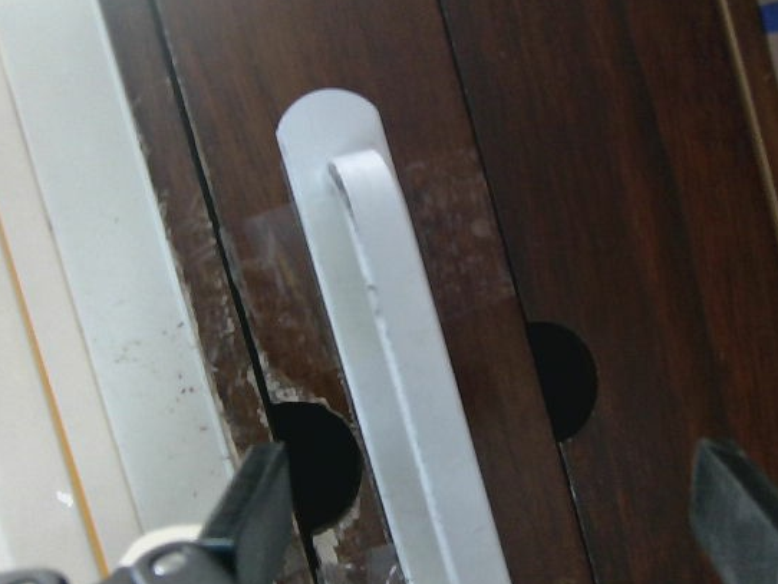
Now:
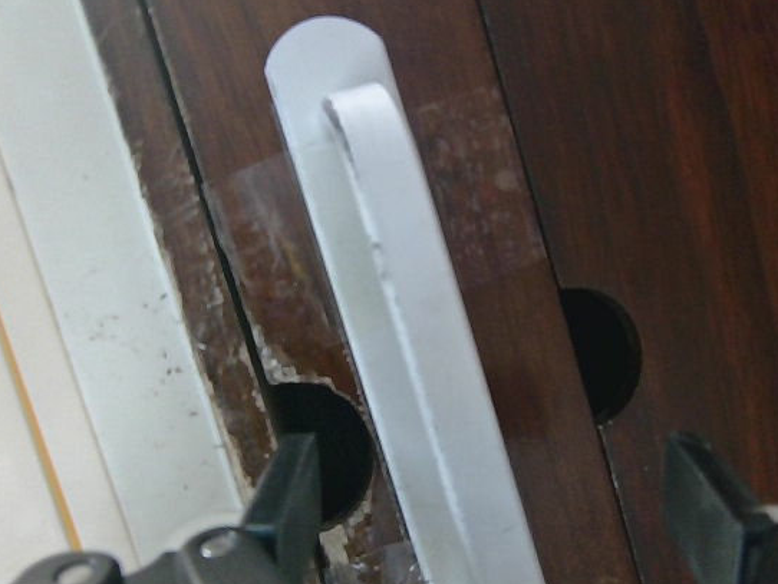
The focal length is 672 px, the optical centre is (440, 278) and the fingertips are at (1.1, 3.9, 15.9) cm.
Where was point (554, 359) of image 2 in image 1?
[521, 383]
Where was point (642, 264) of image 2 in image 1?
[598, 302]
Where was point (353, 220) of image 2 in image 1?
[351, 264]
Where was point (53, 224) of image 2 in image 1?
[87, 261]
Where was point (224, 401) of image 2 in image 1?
[233, 417]
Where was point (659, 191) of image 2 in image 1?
[613, 240]
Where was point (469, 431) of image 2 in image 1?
[447, 444]
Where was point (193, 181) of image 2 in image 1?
[211, 226]
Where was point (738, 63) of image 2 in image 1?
[681, 131]
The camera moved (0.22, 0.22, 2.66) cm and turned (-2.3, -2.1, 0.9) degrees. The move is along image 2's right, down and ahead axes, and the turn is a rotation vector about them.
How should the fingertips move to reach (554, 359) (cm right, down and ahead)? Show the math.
In image 1: (521, 383)
Lens distortion: small
With the camera's turn undone = (521, 383) rotated by (2.3, 2.1, -0.9) degrees = (547, 355)
Parallax in x = 547 - 554 = -7 px, too small to triangulate
Depth by eye ≈ 18.1 cm
Right of the camera = (x - centre x) × depth / focal length = (554 - 440) × 18.1 / 672 = 3.1 cm
Down from the camera = (y - centre y) × depth / focal length = (359 - 278) × 18.1 / 672 = 2.2 cm
From the fingertips = (right, down, depth) - fingertips = (3.1, 2.2, 18.1) - (1.1, 3.9, 15.9) = (2.0, -1.7, 2.2) cm
Is that point where the fingertips would close? no
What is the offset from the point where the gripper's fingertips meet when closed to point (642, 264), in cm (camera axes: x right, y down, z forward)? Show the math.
In image 1: (598, 302)
Lens distortion: small
With the camera's turn undone = (598, 302) rotated by (2.3, 2.1, -0.9) degrees = (624, 272)
Parallax in x = 624 - 642 = -18 px
Pixels from centre = 624 - 440 = 184 px
Depth = (focal length × move right - pixels from centre × move ahead) / parallax = (672 × 0.22 - 184 × 2.66) / (-18) = (147.84 - 489.44) / (-18) = -341.6 / (-18) = 19.0 cm
Right of the camera = (x - centre x) × depth / focal length = (642 - 440) × 19.0 / 672 = 5.7 cm
Down from the camera = (y - centre y) × depth / focal length = (264 - 278) × 19.0 / 672 = -0.4 cm
From the fingertips = (right, down, depth) - fingertips = (5.7, -0.4, 19.0) - (1.1, 3.9, 15.9) = (4.6, -4.3, 3.1) cm
Is that point where the fingertips would close? no
